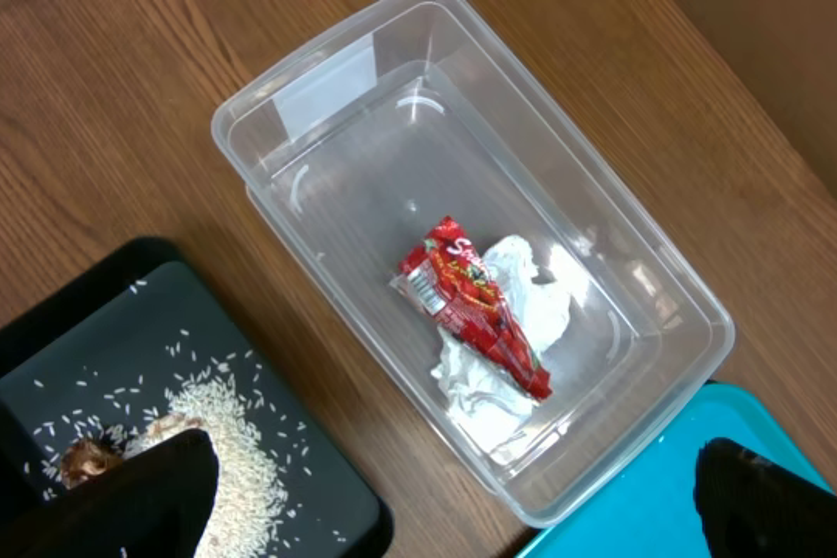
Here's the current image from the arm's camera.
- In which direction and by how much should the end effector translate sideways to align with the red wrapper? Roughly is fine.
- 1 centimetre to the left
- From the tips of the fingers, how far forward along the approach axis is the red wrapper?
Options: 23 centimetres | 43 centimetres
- 23 centimetres
